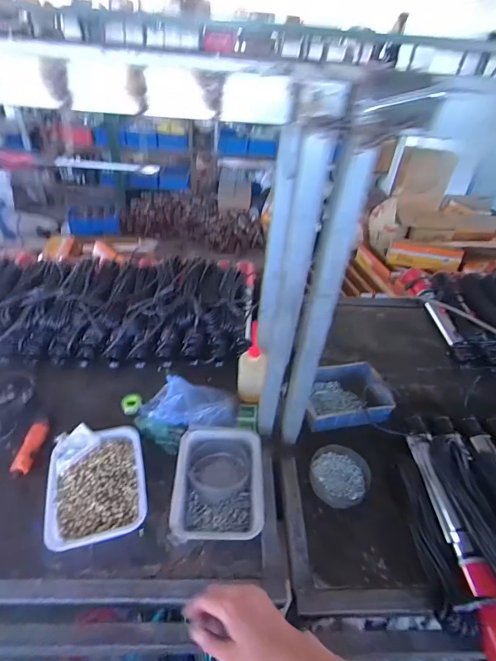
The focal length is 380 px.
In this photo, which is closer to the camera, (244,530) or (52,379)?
(244,530)

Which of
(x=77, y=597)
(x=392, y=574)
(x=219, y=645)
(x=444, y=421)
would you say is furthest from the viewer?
(x=444, y=421)

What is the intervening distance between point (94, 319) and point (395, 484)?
96.0 cm

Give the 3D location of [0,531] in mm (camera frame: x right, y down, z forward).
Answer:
(-522, 424, 791)

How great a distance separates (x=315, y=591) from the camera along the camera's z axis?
2.431 feet

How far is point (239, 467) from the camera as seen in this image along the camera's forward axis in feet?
2.963

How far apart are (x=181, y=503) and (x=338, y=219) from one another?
663mm

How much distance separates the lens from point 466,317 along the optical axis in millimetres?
1470

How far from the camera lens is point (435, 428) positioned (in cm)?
103.0

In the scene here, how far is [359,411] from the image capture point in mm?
1031

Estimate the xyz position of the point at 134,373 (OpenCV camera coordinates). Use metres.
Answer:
(-0.341, 0.129, 1.125)

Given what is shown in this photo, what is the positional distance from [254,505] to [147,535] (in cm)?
23.5

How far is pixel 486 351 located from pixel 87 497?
55.09 inches

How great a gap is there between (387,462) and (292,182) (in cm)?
71.1

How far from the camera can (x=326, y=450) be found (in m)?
0.968

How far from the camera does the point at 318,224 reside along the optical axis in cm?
59.8

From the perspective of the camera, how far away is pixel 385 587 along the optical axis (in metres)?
0.753

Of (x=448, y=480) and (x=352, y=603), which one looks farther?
(x=448, y=480)

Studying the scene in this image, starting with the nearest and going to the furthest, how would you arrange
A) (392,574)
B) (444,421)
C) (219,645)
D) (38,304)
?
(219,645) → (392,574) → (444,421) → (38,304)

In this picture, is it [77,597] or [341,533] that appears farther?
[341,533]

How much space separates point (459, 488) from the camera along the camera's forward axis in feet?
2.772

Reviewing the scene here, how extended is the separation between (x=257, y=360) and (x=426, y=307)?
2.992ft

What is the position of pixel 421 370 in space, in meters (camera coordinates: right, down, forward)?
(0.551, 0.128, 1.194)
